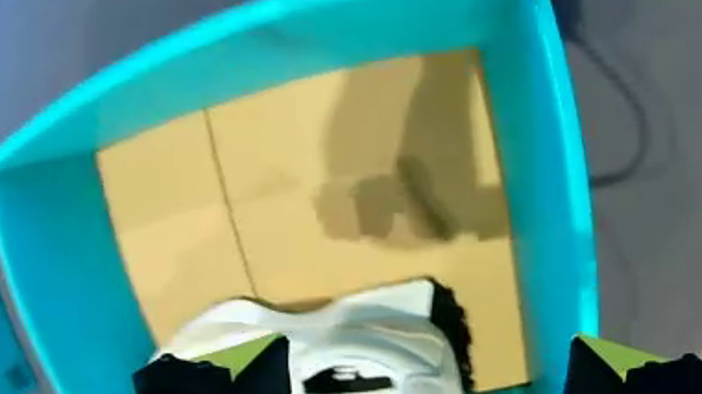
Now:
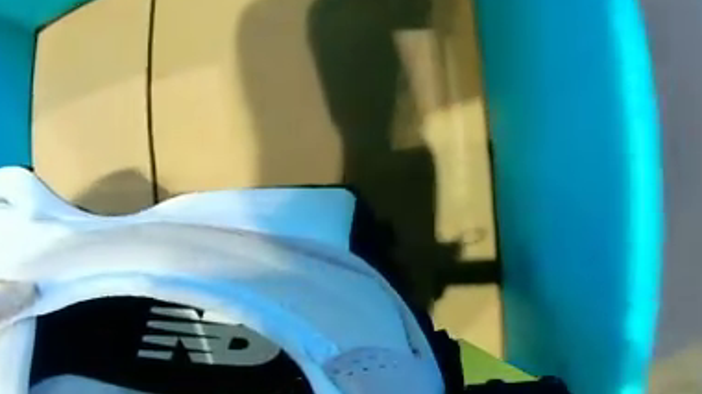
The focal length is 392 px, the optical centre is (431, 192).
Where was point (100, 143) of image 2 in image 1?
[196, 257]
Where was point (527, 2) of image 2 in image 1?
[536, 193]
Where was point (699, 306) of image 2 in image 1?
[688, 328]
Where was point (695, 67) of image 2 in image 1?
[693, 139]
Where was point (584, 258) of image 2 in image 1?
[565, 370]
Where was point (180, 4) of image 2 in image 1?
[238, 141]
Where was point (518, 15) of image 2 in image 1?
[530, 191]
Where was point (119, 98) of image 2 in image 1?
[204, 222]
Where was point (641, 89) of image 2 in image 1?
[593, 320]
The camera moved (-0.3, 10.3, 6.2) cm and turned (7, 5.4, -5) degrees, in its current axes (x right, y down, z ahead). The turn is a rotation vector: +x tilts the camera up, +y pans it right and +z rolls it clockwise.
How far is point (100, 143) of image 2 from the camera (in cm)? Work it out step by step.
In image 1: (196, 257)
Lens distortion: too large to triangulate
Estimated depth: about 19.6 cm
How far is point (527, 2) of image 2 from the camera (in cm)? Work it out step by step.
In image 1: (536, 193)
Lens distortion: too large to triangulate
Estimated depth: about 13.8 cm
